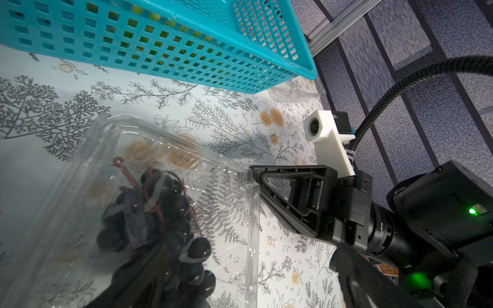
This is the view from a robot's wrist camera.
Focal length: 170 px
the container located at x=67, y=264 up/down from approach axis (gripper frame) (millimetres; count down as positive): 27
end effector approach offset of the teal basket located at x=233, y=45 (millimetres): 105
left-right and up-down from the tool axis to the teal basket (millimetres; use signs: + is right and down): (-13, -98)
remaining TCP advance to the container located at x=67, y=264 (millimetres): 10
gripper lateral delta to the container located at x=67, y=264 (millimetres; use signs: + is right): -122
